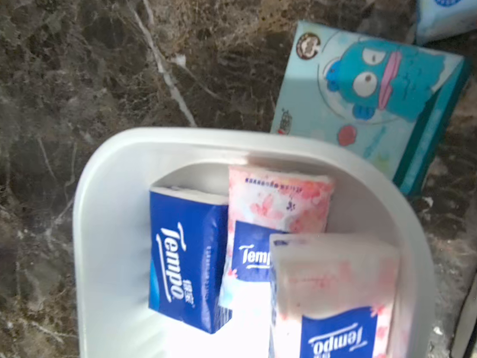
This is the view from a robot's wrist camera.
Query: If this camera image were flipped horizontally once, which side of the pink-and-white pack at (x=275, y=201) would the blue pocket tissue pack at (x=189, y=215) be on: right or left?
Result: Right
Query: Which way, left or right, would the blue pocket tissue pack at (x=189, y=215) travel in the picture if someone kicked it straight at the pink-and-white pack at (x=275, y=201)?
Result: Right
